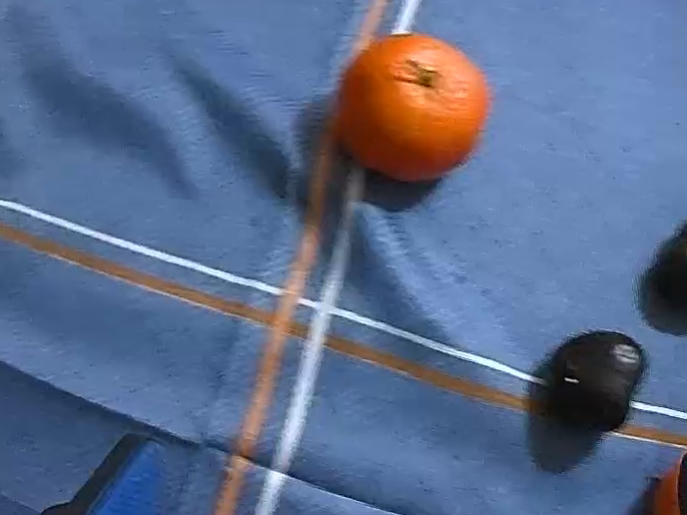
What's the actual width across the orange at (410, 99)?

4 cm.

